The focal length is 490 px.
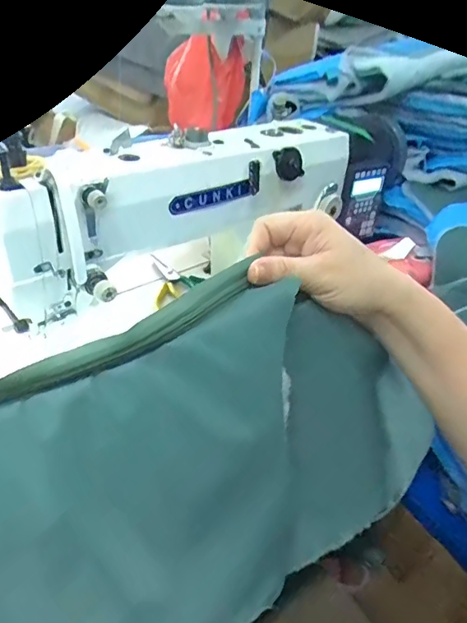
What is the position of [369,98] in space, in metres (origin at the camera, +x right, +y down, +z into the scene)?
(0.234, -0.367, 0.840)

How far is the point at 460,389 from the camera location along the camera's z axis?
353 millimetres

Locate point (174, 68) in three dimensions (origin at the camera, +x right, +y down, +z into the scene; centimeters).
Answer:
(-12.1, -49.8, 100.0)

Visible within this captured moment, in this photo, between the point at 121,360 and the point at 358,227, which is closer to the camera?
the point at 121,360

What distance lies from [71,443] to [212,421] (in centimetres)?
9.0

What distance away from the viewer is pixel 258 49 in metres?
0.998

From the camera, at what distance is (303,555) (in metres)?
0.410

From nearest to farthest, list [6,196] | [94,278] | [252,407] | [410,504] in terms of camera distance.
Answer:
[252,407]
[6,196]
[94,278]
[410,504]

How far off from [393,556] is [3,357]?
1.826 feet

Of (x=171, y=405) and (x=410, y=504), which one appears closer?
(x=171, y=405)

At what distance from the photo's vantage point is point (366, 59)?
0.810 metres

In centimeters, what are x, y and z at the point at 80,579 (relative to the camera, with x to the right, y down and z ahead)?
(-8.7, 15.2, 27.7)

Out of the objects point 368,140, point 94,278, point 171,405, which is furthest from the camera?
point 368,140

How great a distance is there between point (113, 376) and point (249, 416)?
4.03 inches

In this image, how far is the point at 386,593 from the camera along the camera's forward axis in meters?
0.664

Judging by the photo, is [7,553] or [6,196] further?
[6,196]

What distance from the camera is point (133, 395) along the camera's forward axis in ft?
0.914

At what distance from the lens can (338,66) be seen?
0.850m

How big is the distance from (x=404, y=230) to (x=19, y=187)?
1.987 ft

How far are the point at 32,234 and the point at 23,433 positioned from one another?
229 mm

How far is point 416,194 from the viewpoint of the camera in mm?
831

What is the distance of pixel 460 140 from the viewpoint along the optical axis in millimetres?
885

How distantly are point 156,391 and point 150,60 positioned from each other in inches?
77.23
